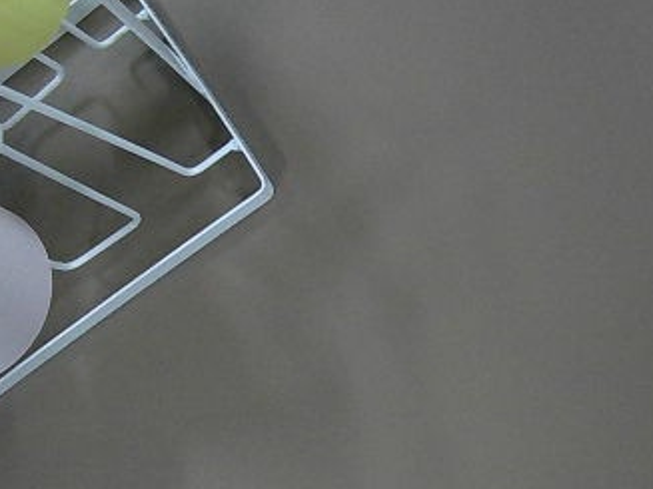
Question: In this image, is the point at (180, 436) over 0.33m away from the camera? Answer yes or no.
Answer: Yes.

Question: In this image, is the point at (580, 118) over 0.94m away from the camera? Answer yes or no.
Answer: No.

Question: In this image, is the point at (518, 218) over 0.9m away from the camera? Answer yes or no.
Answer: No.

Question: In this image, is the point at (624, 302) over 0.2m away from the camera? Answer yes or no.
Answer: Yes.

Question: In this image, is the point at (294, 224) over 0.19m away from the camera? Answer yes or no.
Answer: Yes.

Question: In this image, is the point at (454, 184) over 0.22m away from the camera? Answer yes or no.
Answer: Yes.

